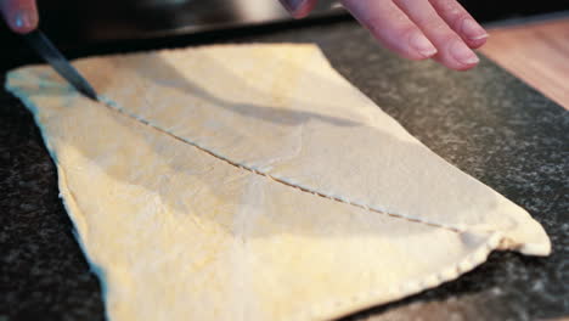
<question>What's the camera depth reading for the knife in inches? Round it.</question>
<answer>15 inches</answer>
